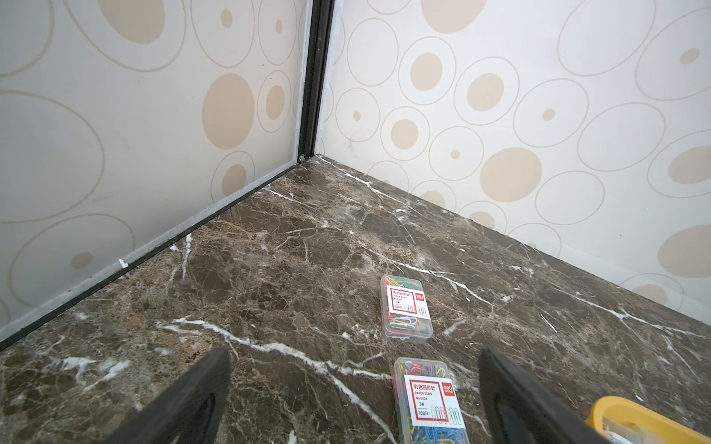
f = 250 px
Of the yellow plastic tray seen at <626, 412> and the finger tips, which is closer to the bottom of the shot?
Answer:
the yellow plastic tray seen at <626, 412>
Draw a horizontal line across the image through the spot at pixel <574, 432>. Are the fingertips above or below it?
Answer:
above
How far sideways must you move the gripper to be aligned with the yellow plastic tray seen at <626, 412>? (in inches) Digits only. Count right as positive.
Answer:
8.9
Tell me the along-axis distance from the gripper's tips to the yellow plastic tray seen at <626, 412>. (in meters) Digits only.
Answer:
0.054
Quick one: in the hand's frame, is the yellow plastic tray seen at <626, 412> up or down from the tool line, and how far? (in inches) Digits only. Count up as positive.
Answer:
-5.4
